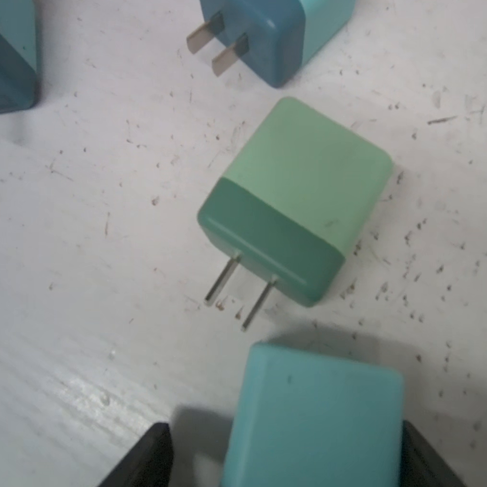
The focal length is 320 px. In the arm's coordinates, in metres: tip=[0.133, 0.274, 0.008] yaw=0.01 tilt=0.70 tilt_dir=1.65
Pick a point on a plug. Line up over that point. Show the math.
Plug: pixel (272, 15)
Going straight down, the gripper lands at: (278, 438)
Gap right in the picture ≈ -0.001 m
Gap up in the picture ≈ 0.119 m
Picture right, in the arm's axes = (cos(yaw), sin(yaw)) = (cos(0.01), sin(0.01)) = (1.000, 0.010)
Picture up, in the arm's axes = (-sin(yaw), cos(yaw)) = (-0.010, 1.000)
Move = gap right × picture right + gap up × picture up = -0.001 × (1.000, 0.010) + 0.119 × (-0.010, 1.000) = (-0.002, 0.119) m
Target = tip + move = (0.133, 0.274) + (-0.002, 0.119) = (0.131, 0.393) m
Length of the move = √((-0.002)² + 0.119²) = 0.119 m
Lined up before the move (within 0.02 m)? 0.119 ≥ 0.02, so no
